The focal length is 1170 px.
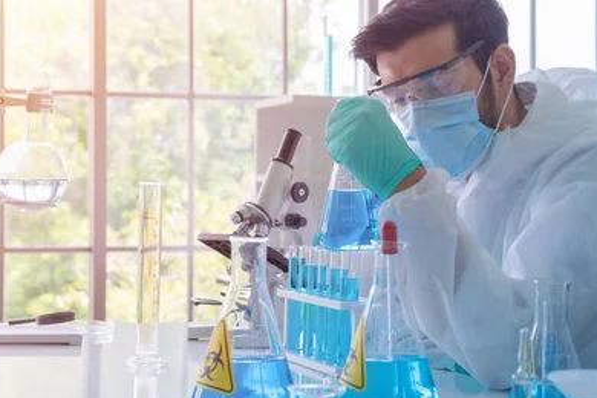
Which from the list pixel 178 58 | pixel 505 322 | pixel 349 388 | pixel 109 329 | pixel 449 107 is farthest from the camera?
pixel 178 58

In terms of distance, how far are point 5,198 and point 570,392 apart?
1405mm

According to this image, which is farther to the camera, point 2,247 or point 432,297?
point 2,247

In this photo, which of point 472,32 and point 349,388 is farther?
point 472,32

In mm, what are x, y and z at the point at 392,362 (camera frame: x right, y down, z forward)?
(92, 159, 1142)

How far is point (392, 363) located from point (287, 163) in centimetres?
90

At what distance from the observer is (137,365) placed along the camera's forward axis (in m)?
1.72

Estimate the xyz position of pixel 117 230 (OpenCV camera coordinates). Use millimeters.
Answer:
(-1331, 231, 8706)

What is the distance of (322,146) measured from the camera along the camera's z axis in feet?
14.0

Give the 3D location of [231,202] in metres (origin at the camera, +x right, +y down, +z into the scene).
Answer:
(-0.43, 0.03, 7.69)

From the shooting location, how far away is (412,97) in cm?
186

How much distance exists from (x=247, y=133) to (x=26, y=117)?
245 inches

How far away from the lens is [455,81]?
6.13 ft

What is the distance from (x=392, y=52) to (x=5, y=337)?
82 centimetres

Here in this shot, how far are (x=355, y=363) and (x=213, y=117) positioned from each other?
810 cm

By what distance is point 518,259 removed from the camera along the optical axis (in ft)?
5.55

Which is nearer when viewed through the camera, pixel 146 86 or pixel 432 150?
pixel 432 150

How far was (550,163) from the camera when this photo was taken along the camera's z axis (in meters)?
1.84

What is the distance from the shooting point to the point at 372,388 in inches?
46.4

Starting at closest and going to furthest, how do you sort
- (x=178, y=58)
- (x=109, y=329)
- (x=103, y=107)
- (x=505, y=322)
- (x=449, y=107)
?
(x=505, y=322)
(x=449, y=107)
(x=109, y=329)
(x=103, y=107)
(x=178, y=58)

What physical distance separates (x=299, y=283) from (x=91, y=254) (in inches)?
146

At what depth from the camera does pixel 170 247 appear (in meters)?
5.18

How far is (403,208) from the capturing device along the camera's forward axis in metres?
1.52
